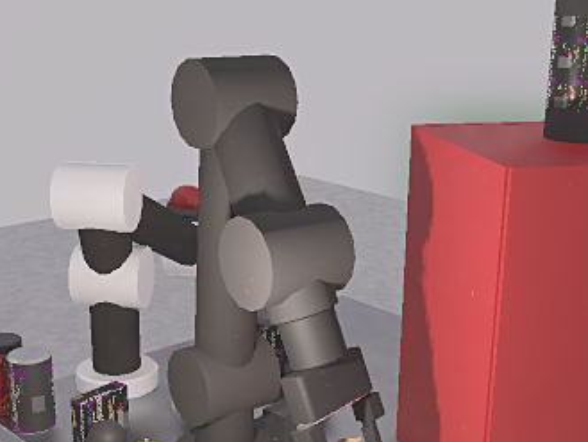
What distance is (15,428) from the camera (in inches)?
58.88

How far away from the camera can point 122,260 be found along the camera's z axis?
1.572 meters

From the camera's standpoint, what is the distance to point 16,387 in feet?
4.829

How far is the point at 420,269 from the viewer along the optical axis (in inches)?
53.39

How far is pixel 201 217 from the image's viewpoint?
1278 mm

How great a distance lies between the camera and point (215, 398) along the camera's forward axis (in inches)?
51.21

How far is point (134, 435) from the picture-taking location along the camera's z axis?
1493mm

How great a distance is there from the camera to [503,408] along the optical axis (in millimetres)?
1162

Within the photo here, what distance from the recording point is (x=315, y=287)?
111.8cm
